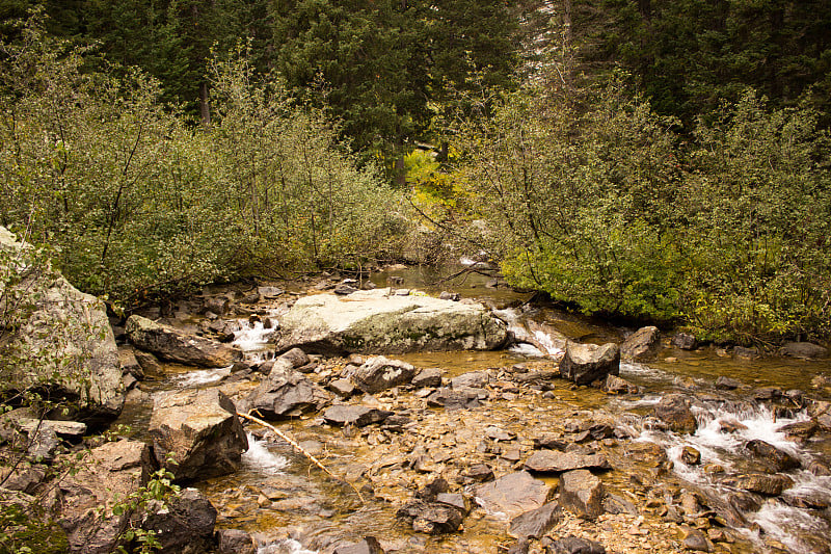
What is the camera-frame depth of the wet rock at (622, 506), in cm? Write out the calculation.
Edge pixels: (602, 503), (635, 506)
Actual span across the line of sight ≈ 36.0 cm
Span in pixels = sqrt((635 - 602)^2 + (506 - 503)^2) = 33 px
Focal length ≈ 510 px
Depth = focal length * actual span / span in pixels = 510 * 36.0 / 33 = 556.4 cm
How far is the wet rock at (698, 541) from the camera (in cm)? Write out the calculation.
Edge pixels: (682, 544), (710, 544)
Actual span across the line of sight ≈ 26.9 cm
Span in pixels = 710 - 682 = 28 px
Depth = focal length * actual span / span in pixels = 510 * 26.9 / 28 = 490.0 cm
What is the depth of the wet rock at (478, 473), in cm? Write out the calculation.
Edge pixels: (465, 472), (493, 472)
Actual span across the line of sight ≈ 33.6 cm
Span in pixels = 493 - 465 = 28 px
Depth = focal length * actual span / span in pixels = 510 * 33.6 / 28 = 612.0 cm
